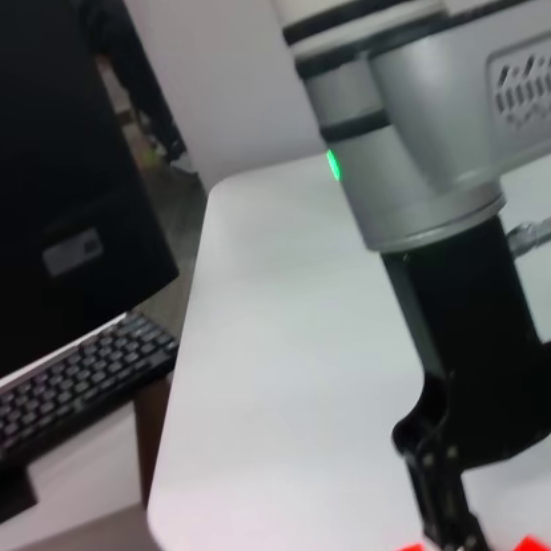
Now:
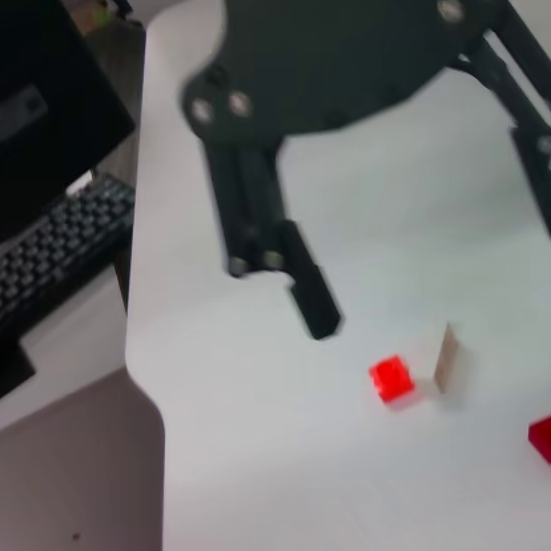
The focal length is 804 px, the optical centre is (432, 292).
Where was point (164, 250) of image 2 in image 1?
[200, 405]
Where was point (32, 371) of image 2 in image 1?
[35, 501]
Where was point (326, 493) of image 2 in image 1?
out of view
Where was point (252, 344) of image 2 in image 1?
[276, 512]
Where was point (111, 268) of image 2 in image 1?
[130, 405]
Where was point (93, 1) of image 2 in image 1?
[146, 143]
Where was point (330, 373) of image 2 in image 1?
out of view
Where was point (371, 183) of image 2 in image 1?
[407, 364]
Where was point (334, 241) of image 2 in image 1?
[366, 417]
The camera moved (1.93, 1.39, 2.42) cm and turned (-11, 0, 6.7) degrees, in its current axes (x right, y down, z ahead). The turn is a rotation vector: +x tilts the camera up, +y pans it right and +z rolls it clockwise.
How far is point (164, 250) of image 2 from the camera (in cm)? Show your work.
In image 1: (200, 405)
Lens distortion: small
With the camera's turn undone = (200, 405) rotated by (11, 0, -6.7) degrees = (208, 276)
Shift in x = 208 - 164 = 44 px
Pixels from centre = 208 - 432 = -224 px
Depth = (focal length × move right - pixels from centre × move ahead) / shift = (804 × 1.93 - (-224) × 2.42) / 44 = (1551.72 - (-542.08)) / 44 = 2093.8 / 44 = 47.6 cm
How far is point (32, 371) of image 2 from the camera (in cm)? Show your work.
In image 1: (35, 501)
Lens distortion: too large to triangulate
Depth ≈ 73.9 cm
